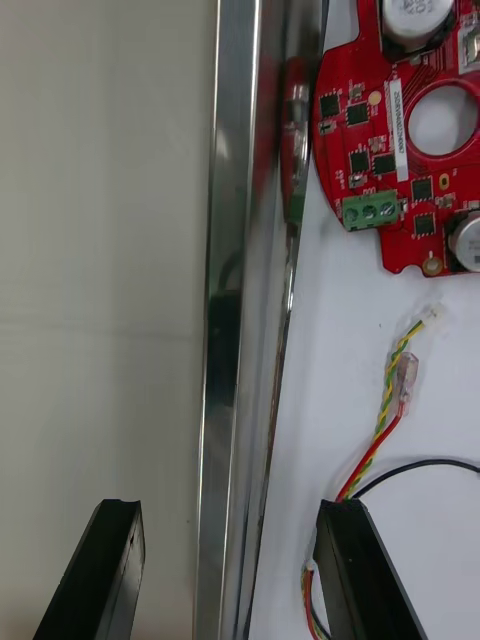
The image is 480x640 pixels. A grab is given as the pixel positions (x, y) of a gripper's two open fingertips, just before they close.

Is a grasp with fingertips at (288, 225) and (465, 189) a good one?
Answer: No

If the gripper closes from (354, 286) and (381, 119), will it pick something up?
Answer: Yes

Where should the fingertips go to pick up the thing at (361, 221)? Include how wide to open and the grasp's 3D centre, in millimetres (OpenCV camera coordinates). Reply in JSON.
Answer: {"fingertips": [[370, 259], [371, 155]], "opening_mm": 31, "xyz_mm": [43, -34, 121]}

